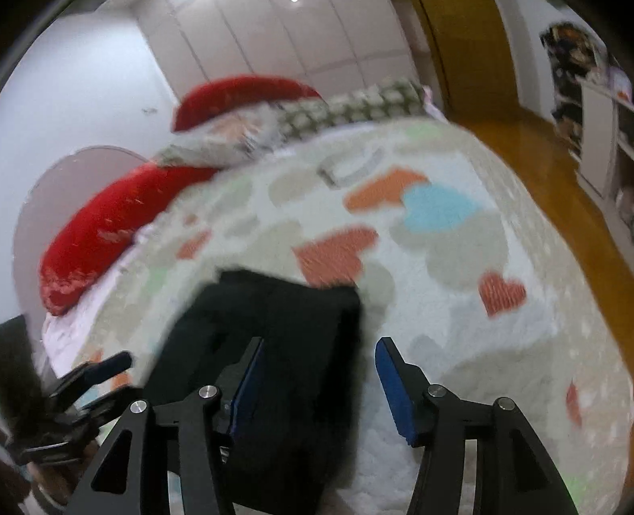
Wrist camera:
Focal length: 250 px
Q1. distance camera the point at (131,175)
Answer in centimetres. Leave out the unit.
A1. 67.8

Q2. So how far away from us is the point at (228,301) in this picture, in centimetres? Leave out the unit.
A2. 21.4

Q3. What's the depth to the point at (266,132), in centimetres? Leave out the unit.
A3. 71.5

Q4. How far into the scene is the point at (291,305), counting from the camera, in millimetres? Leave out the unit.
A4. 194

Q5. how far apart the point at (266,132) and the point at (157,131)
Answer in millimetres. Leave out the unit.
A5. 1725

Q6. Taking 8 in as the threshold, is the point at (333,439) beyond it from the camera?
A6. no

